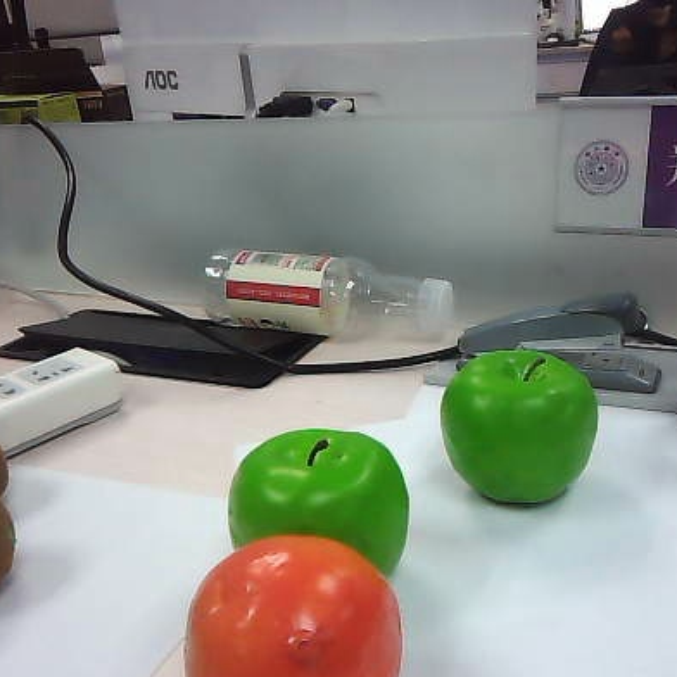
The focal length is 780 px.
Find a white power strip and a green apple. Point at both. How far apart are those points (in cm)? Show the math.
White power strip: at (23, 406), depth ≈ 49.8 cm
Green apple: at (518, 410), depth ≈ 37.7 cm
Difference across the image ≈ 29.2 cm
Depth difference = 49.8 - 37.7 = 12.1 cm
Total distance = √(difference across the image² + depth difference²) = √(29.2² + 12.1²) = 31.6 cm
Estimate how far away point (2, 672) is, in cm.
33.3
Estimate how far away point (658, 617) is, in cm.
33.2
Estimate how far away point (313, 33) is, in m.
0.754
